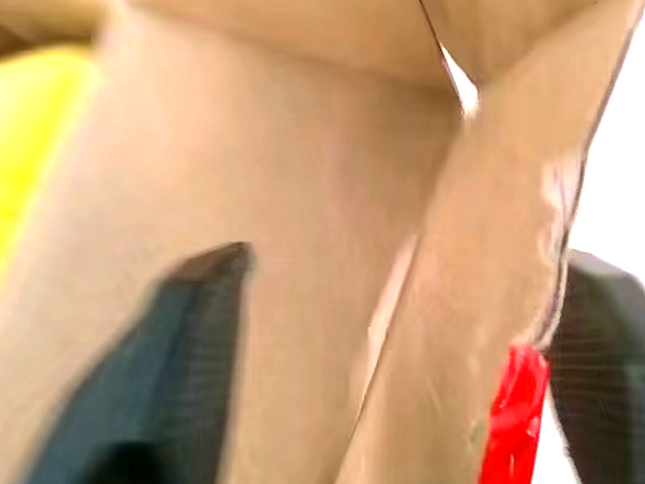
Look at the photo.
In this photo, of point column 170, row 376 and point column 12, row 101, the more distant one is point column 12, row 101.
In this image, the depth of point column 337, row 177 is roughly 6.0 inches.
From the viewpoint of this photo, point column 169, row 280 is 3.2 inches away.
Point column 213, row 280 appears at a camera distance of 3.3 inches.
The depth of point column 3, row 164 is 6.2 inches.
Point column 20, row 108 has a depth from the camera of 6.3 inches.
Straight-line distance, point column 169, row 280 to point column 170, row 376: 0.8 inches.
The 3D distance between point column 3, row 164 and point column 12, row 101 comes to 0.7 inches.
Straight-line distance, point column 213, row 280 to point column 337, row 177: 3.0 inches.
